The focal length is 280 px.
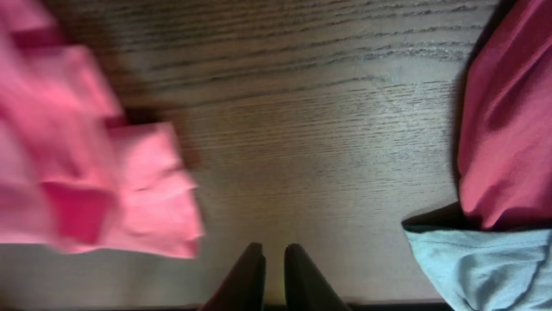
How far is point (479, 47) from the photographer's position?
0.10 meters

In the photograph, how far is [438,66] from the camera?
11.1 cm

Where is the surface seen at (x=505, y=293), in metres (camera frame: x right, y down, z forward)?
(0.182, 0.108, 0.217)

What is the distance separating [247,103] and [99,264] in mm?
245

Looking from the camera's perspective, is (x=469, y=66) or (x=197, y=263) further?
(x=197, y=263)

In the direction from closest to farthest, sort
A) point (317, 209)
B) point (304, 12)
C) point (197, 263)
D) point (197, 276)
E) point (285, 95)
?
point (304, 12)
point (285, 95)
point (317, 209)
point (197, 263)
point (197, 276)

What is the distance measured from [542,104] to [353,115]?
0.223 ft

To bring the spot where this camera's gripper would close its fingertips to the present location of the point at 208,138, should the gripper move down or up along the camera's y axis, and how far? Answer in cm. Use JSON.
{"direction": "up", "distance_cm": 4.3}

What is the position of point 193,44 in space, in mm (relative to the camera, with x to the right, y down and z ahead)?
(-31, -43, 108)

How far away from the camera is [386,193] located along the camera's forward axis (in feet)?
0.57

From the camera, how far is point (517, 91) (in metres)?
0.10

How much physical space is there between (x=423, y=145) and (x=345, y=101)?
52 millimetres

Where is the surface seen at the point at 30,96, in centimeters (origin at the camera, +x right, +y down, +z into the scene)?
(-9.6, -2.3, 11.0)

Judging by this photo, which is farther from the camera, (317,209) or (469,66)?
(317,209)

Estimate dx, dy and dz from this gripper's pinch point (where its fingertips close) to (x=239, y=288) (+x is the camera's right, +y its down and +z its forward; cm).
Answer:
(-0.7, -0.5, -3.3)

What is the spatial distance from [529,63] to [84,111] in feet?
0.55

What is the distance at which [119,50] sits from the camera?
0.11m

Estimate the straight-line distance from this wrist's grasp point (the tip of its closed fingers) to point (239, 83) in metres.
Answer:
0.07

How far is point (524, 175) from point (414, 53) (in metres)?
0.09

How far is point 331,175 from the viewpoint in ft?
0.53

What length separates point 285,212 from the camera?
191 mm

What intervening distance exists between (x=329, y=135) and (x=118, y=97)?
100 millimetres

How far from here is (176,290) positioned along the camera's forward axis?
1.028 feet

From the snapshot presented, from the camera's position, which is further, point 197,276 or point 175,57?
point 197,276

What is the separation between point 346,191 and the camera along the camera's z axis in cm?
17.2

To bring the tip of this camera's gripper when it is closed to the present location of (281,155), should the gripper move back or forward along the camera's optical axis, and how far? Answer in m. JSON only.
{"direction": "forward", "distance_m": 0.056}

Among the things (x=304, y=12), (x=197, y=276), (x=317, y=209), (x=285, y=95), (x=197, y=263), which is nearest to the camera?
(x=304, y=12)
